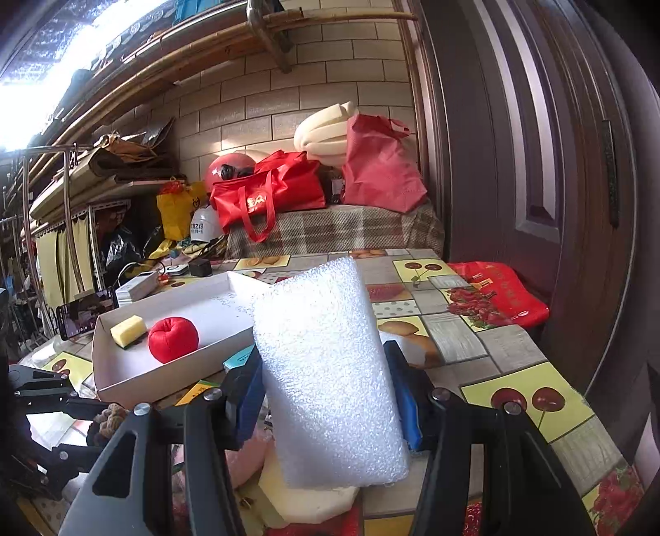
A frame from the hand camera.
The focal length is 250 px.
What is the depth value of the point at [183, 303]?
442 millimeters
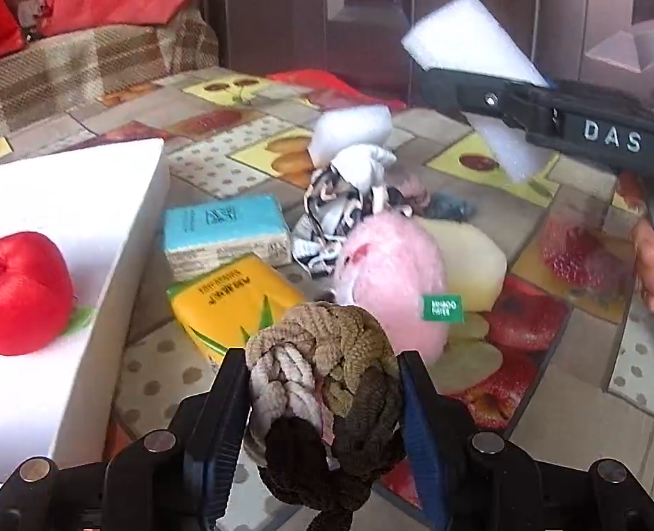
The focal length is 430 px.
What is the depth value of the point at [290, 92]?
573 millimeters
